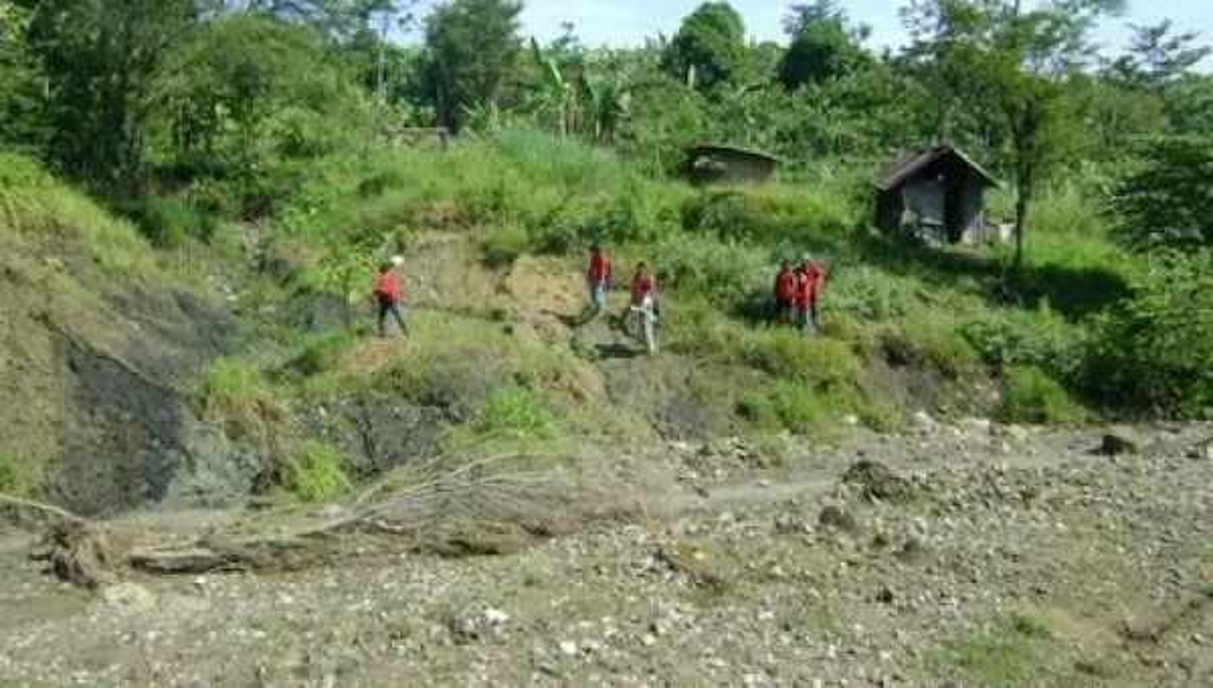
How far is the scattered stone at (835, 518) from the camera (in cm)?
1157.8
